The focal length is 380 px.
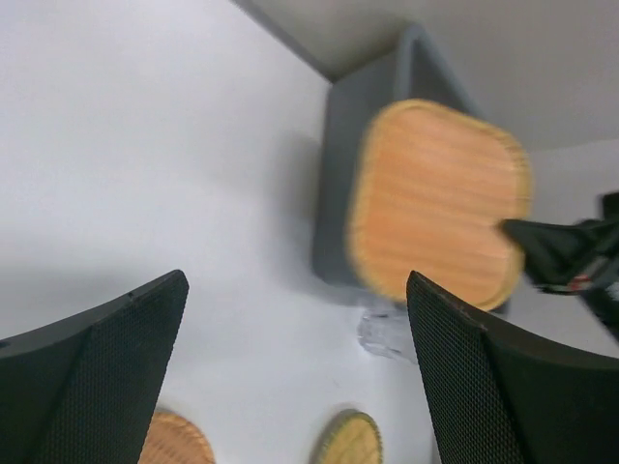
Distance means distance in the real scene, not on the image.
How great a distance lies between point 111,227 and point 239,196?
14.7cm

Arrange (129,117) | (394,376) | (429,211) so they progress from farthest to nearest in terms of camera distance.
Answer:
(394,376), (429,211), (129,117)

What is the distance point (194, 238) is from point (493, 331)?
34.1cm

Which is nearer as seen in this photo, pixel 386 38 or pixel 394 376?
pixel 386 38

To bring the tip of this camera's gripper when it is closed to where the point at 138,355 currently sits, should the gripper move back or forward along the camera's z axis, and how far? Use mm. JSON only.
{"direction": "back", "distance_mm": 42}

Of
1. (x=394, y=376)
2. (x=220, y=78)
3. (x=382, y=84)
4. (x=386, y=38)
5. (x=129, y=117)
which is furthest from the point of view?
(x=394, y=376)

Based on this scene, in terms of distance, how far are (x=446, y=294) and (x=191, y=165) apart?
0.33 m

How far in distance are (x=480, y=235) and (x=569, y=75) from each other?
1.215 ft

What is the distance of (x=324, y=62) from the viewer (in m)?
0.58

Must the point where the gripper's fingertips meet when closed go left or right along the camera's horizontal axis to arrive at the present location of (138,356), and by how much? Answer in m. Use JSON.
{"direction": "left", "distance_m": 0.042}

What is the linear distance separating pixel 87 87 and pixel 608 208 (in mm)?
557

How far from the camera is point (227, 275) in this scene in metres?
0.42

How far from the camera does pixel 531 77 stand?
58.6 centimetres

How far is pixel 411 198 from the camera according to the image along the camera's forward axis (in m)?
0.37

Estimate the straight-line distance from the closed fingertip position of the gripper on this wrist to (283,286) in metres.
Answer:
0.34

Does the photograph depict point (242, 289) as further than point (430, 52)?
No

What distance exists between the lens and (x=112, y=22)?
1.098 ft

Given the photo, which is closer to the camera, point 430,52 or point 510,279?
point 510,279

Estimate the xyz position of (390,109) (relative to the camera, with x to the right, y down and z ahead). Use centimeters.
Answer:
(7.6, -11.9, 35.7)

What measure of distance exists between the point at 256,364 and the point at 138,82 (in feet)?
1.06

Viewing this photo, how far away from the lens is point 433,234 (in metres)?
0.38

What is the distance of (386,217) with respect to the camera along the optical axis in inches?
13.88

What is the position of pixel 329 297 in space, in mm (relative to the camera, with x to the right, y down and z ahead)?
(29, 90, 555)

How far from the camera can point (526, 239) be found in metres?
0.39

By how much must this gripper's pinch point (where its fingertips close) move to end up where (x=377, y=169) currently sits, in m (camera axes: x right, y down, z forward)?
(0.069, -0.077, 0.200)

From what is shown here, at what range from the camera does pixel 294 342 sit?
49.4 centimetres

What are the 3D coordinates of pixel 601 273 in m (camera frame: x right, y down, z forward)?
(0.289, 0.037, 0.372)
